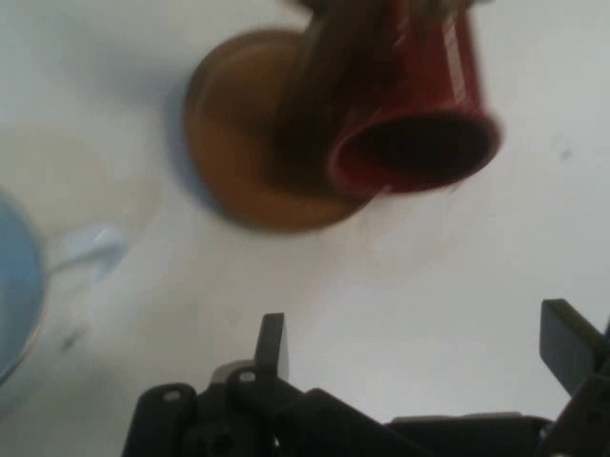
Any red mug in view?
=> yes
